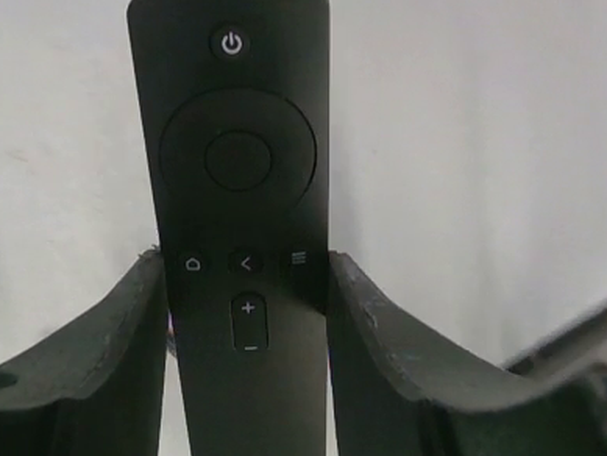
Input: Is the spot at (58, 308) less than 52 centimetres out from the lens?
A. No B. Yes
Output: B.
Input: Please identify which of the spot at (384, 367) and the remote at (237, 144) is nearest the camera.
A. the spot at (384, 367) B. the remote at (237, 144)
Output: A.
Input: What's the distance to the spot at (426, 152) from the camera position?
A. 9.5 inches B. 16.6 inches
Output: B.
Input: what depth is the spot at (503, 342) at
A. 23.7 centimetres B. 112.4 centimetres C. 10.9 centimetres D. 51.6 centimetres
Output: D.
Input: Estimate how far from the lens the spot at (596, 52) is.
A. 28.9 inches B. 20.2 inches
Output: B.
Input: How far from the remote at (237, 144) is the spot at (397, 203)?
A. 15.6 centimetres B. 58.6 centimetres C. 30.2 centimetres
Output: C.
